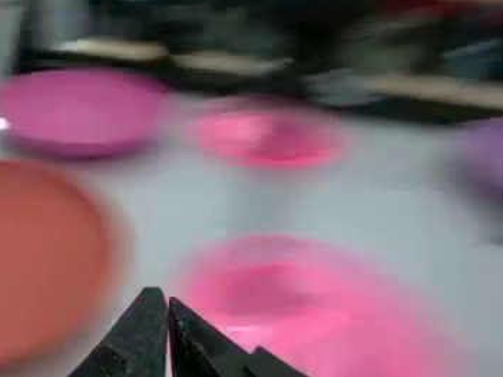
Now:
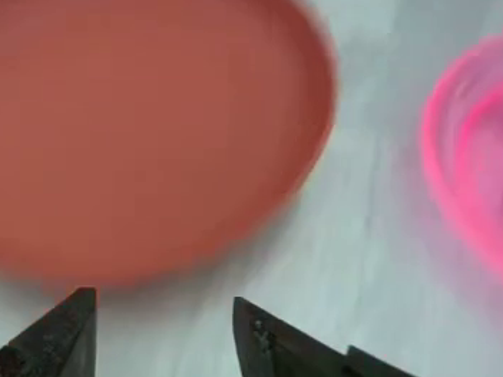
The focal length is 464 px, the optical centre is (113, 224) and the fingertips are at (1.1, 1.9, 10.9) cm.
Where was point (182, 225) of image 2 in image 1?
[20, 330]
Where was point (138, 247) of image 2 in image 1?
out of view
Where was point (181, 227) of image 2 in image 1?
[19, 330]
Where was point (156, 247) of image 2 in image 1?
out of view
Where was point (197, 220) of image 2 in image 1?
[31, 326]
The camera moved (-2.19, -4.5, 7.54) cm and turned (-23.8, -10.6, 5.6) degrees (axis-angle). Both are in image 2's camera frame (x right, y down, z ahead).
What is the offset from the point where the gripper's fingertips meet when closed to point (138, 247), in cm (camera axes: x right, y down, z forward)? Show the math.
In image 1: out of view, so can't triangulate
Estimated depth ≈ 18.7 cm
Right of the camera = (x − centre x) × depth / focal length = (138 − 113) × 18.7 / 464 = 1.0 cm
Down from the camera = (y − centre y) × depth / focal length = (247 − 224) × 18.7 / 464 = 0.9 cm
Offset = (right, down, depth) − fingertips = (1.0, 0.9, 18.7) − (1.1, 1.9, 10.9) = (-0.1, -1.0, 7.8) cm
Between the fingers? no
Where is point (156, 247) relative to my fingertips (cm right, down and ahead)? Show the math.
In image 1: out of view, so can't triangulate
Estimated depth ≈ 18.5 cm
Right of the camera = (x − centre x) × depth / focal length = (156 − 113) × 18.5 / 464 = 1.7 cm
Down from the camera = (y − centre y) × depth / focal length = (247 − 224) × 18.5 / 464 = 0.9 cm
Offset = (right, down, depth) − fingertips = (1.7, 0.9, 18.5) − (1.1, 1.9, 10.9) = (0.6, -1.0, 7.6) cm
Between the fingers? no
